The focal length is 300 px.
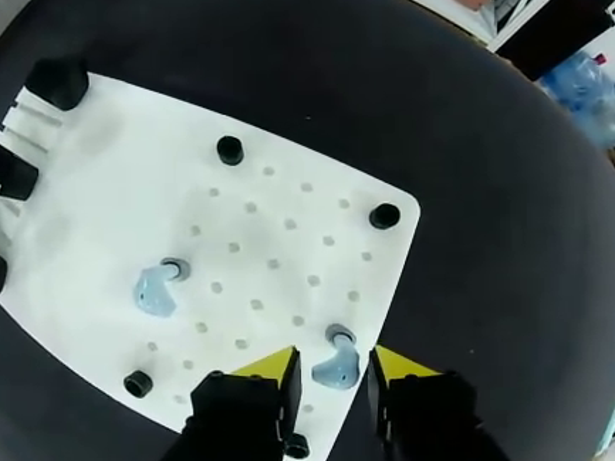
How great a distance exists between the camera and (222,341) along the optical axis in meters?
0.13

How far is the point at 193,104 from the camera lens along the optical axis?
0.497 feet

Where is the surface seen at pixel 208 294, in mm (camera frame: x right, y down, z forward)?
(-46, 28, 130)

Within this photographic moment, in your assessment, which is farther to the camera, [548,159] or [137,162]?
[548,159]

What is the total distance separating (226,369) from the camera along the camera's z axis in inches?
4.91

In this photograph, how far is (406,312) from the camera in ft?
0.47

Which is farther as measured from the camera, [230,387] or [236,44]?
[236,44]

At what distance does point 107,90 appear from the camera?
139 millimetres

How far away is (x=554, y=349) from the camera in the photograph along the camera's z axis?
0.15m

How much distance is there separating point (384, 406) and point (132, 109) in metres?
0.18

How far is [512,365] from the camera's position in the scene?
14.7cm

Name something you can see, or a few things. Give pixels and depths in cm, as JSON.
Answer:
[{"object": "board", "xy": [263, 236], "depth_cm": 13.7}]

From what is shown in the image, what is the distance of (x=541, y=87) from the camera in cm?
117.9

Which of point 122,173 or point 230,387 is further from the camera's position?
point 122,173

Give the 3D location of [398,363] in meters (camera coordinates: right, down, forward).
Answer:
(0.029, 0.044, 0.089)

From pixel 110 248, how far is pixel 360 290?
0.413 ft

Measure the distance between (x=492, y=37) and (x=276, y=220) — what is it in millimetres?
1526

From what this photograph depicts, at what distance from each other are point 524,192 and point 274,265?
174mm
